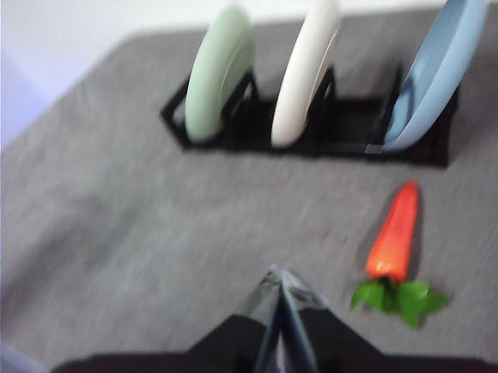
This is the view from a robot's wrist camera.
how much further forward from the fingertips to the carrot near (388, 261)
21.0 centimeters
Is it a move to the right to line the TCP up with the carrot near (388, 261)?
yes
